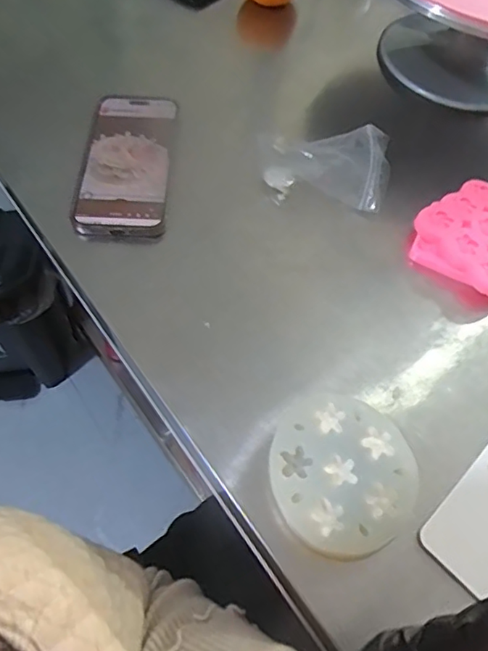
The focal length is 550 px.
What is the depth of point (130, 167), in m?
0.484
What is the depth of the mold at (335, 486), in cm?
34.9
